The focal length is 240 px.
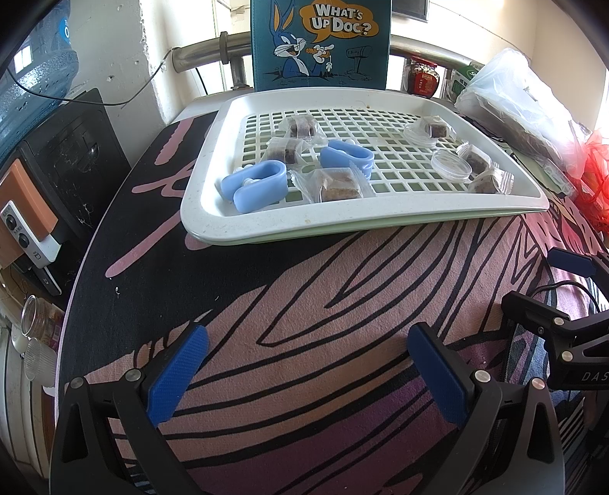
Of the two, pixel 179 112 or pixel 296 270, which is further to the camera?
pixel 179 112

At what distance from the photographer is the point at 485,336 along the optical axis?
0.329ft

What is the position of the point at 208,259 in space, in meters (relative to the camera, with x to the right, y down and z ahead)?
(-0.059, 0.007, 0.137)

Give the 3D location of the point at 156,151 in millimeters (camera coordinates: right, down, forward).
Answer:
(-185, -122, 238)

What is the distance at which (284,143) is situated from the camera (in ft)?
0.544

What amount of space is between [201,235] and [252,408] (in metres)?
0.083

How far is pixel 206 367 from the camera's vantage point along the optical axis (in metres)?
0.097

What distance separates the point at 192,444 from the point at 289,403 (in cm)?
5.3

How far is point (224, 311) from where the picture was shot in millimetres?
116

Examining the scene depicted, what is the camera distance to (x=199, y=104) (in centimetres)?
36.9

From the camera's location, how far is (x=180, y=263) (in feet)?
0.442

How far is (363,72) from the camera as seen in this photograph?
1.136 feet

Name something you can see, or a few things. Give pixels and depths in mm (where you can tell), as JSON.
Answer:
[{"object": "teal board", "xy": [320, 40]}, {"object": "white slotted tray", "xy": [243, 229], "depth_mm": 104}, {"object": "cartoon-print cloth", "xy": [305, 306], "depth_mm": 119}]

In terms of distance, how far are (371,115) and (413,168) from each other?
12.6cm

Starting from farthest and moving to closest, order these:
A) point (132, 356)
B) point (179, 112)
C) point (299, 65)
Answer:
point (179, 112), point (299, 65), point (132, 356)

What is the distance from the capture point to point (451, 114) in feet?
0.809

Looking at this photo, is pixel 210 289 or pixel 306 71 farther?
pixel 306 71

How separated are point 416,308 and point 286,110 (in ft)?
0.878
